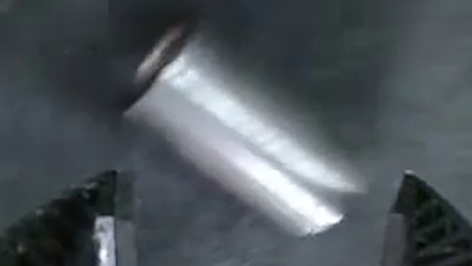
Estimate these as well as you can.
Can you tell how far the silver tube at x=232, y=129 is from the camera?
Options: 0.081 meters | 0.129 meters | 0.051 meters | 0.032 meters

0.129 meters

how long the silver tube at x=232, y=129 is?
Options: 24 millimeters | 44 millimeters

44 millimeters

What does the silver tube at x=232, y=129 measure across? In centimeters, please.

1.9 centimeters.

